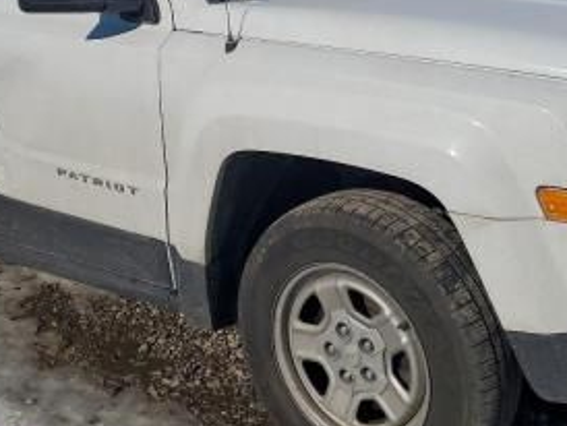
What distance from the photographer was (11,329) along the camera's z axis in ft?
14.2

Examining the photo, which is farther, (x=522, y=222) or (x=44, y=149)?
(x=44, y=149)

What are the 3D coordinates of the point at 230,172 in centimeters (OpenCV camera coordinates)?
(-15, -12, 311)

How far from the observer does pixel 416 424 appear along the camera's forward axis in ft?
9.59

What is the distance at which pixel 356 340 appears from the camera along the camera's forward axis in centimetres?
298

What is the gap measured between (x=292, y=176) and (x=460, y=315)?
760 mm

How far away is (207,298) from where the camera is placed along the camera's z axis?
3.31 meters

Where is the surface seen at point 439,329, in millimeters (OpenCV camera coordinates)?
(391, 290, 2729)

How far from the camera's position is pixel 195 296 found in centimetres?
332

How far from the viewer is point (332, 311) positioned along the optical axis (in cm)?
302

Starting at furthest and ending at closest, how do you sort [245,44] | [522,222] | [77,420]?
1. [77,420]
2. [245,44]
3. [522,222]

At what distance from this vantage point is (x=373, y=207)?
9.28 ft

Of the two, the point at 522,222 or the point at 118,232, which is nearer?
the point at 522,222

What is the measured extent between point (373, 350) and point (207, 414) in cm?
86

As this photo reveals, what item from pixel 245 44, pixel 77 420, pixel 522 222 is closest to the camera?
pixel 522 222

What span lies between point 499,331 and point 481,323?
6 cm

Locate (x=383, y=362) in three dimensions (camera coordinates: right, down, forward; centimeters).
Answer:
(27, 40, 297)

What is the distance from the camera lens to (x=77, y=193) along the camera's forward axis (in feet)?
11.6

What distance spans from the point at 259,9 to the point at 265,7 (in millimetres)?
21

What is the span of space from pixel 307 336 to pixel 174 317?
1.39m

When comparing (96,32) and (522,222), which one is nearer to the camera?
(522,222)

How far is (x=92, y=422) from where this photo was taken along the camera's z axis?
11.8 feet

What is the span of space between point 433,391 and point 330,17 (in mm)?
1036
